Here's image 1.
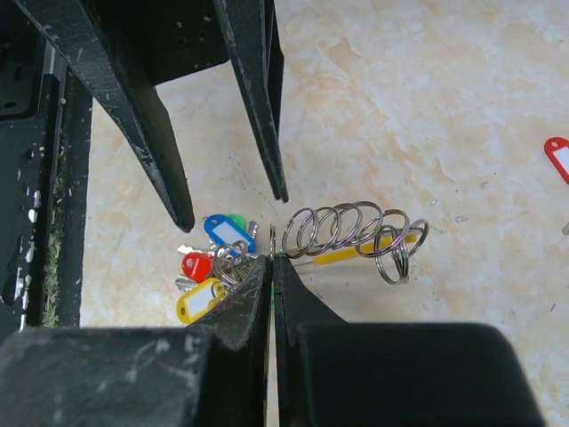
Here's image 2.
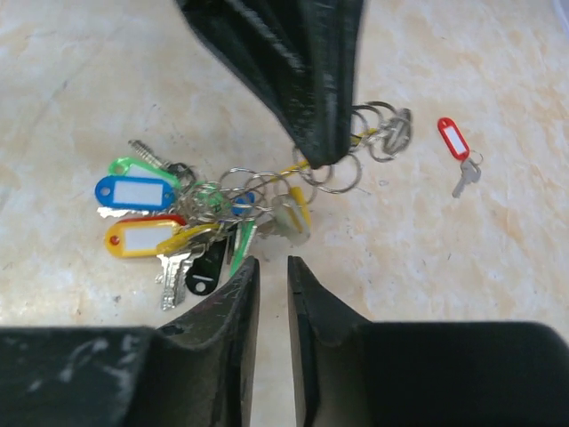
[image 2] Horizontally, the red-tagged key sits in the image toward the right.
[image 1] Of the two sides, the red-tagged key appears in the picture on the left.
